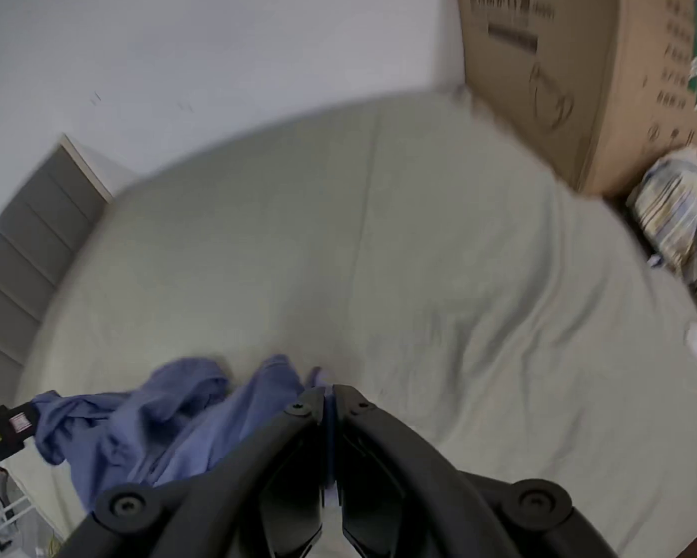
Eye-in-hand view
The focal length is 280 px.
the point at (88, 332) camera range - 440 millimetres.
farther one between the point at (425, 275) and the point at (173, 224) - The point at (173, 224).
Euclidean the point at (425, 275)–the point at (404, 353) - 107 millimetres.
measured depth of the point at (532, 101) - 421 millimetres.
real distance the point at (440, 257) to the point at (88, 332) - 709 millimetres.
